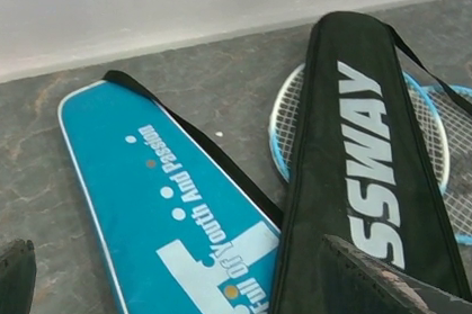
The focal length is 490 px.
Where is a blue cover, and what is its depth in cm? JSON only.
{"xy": [188, 236], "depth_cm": 43.7}
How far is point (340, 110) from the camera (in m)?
0.522
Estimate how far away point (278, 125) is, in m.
0.524
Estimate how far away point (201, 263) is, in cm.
42.3
